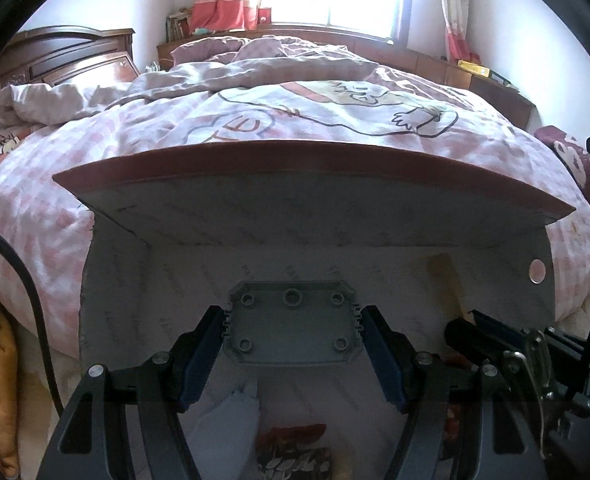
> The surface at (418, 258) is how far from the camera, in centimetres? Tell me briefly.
The camera sees the surface at (418, 258) at a depth of 14.9 centimetres.
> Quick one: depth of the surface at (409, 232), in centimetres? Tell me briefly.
The surface at (409, 232) lies at roughly 12.8 centimetres from the camera.
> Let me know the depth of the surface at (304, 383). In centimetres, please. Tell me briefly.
The surface at (304, 383) lies at roughly 12.1 centimetres from the camera.
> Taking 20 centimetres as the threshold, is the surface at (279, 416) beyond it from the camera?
Nope.
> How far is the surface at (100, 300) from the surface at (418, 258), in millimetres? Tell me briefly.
The straight-line distance between the surface at (100, 300) and the surface at (418, 258) is 191 millimetres.
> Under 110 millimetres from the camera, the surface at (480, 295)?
Nope.
